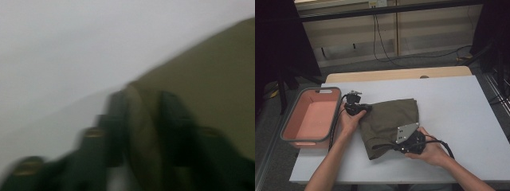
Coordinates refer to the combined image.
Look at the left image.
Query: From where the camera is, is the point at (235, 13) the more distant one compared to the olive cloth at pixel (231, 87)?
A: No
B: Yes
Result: B
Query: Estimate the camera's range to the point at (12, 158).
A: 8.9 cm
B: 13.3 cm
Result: A
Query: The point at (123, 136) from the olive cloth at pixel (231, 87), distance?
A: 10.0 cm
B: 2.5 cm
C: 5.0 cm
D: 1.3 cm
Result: A
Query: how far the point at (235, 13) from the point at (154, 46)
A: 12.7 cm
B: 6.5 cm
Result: A
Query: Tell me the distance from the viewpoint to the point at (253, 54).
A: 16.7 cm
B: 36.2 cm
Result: A
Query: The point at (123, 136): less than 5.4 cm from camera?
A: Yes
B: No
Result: B
